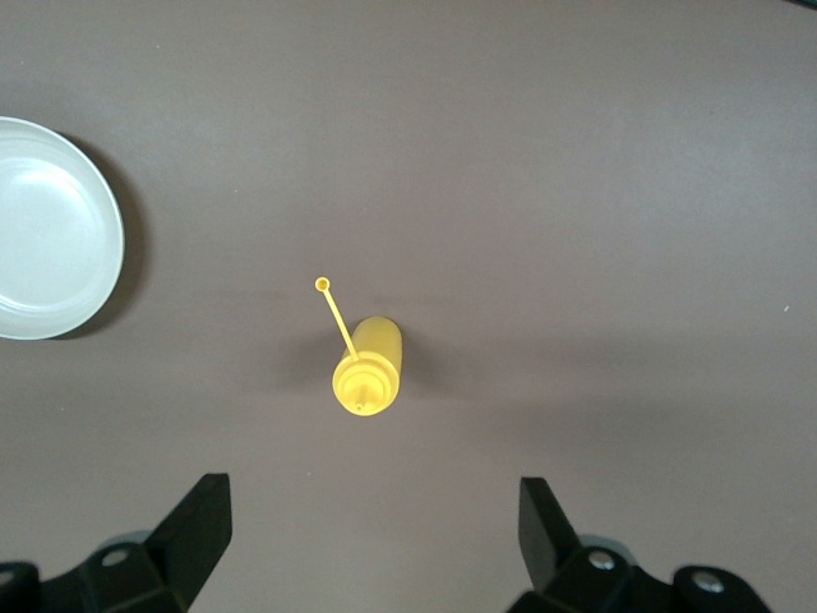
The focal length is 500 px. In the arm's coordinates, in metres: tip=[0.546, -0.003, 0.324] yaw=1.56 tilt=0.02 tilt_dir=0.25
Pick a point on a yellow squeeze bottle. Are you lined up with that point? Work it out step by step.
Yellow squeeze bottle: pixel (367, 373)
Where the gripper would land: (394, 341)
Error right in the image ≈ -0.017 m
Error up in the image ≈ -0.009 m
Image right, in the arm's axes = (cos(yaw), sin(yaw)) = (cos(1.56), sin(1.56)) = (0.011, 1.000)
Image up, in the arm's axes = (-sin(yaw), cos(yaw)) = (-1.000, 0.011)
Move = error right × image right + error up × image up = -0.017 × (0.011, 1.000) + (-0.009) × (-1.000, 0.011) = (0.009, -0.017) m
Target = tip + move = (0.546, -0.003) + (0.009, -0.017) = (0.555, -0.020) m
Distance to move = √(0.009² + (-0.017)²) = 0.019 m
Lined up (within 0.02 m)? 0.019 < 0.02, so yes
